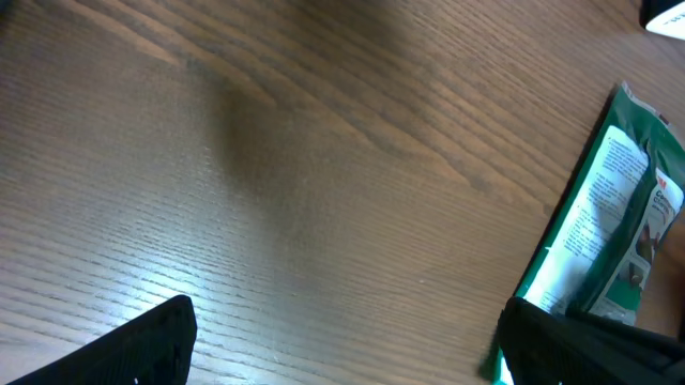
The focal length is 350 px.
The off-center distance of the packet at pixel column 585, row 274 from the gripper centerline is 21.6 centimeters to the right.
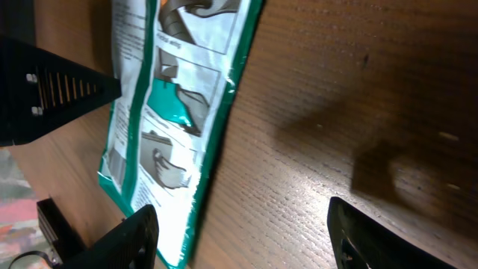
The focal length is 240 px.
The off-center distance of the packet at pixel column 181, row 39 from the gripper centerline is 3.5 centimeters to the left.
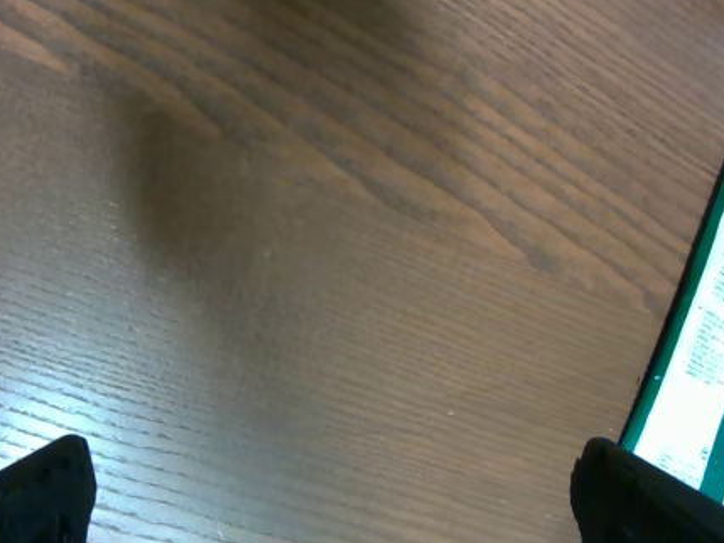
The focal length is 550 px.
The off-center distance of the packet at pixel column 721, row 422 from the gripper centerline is 22.6 centimeters to the right.
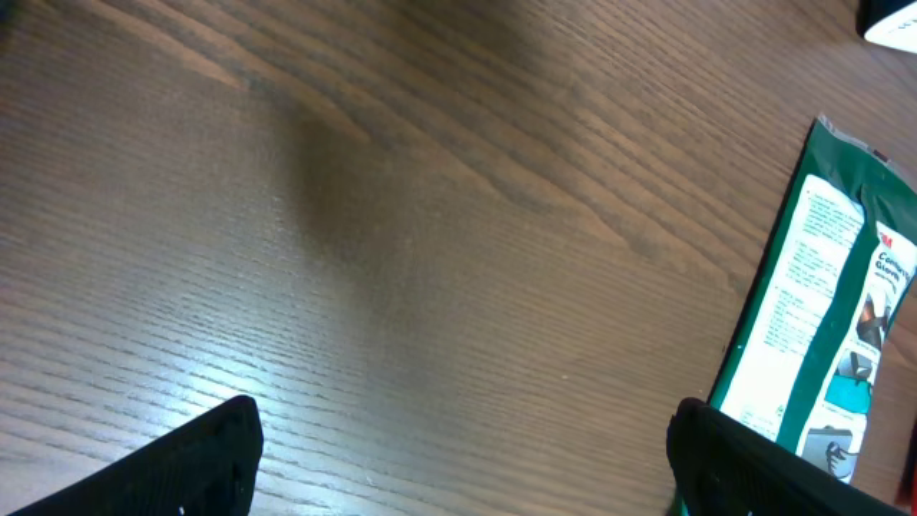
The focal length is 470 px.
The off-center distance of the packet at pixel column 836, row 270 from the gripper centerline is 25.5 centimeters to the right.
